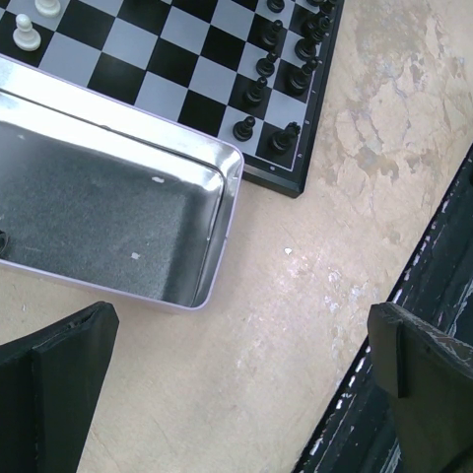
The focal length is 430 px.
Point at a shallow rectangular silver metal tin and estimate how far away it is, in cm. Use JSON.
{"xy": [104, 186], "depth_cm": 29.4}
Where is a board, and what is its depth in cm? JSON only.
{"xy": [166, 54], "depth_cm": 31.7}
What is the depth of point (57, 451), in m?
0.107
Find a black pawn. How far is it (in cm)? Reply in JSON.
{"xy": [243, 127], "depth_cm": 32.4}
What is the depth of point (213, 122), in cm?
32.1
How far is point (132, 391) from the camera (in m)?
0.276
